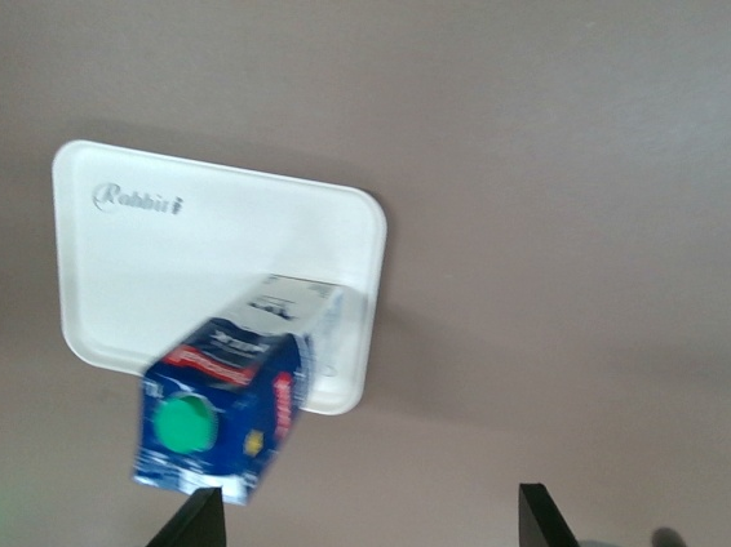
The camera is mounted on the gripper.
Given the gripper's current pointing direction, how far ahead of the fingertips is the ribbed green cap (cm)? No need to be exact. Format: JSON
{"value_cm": 11}

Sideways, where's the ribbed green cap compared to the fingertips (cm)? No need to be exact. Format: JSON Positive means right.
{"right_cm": -11}

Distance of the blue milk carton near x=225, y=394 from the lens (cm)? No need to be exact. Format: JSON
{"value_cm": 28}

